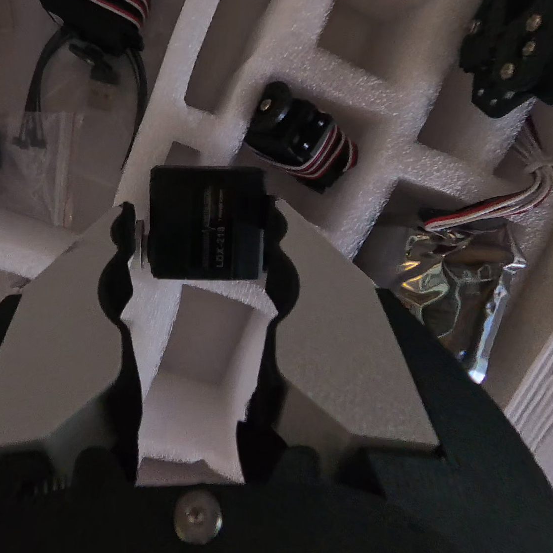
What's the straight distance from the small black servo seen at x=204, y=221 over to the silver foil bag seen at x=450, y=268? 4.2 in
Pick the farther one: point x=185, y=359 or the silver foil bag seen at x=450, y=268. point x=185, y=359
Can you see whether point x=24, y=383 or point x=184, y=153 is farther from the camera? point x=184, y=153
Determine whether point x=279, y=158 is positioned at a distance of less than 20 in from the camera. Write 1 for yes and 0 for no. 1
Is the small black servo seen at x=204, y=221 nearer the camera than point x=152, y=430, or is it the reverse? the small black servo seen at x=204, y=221
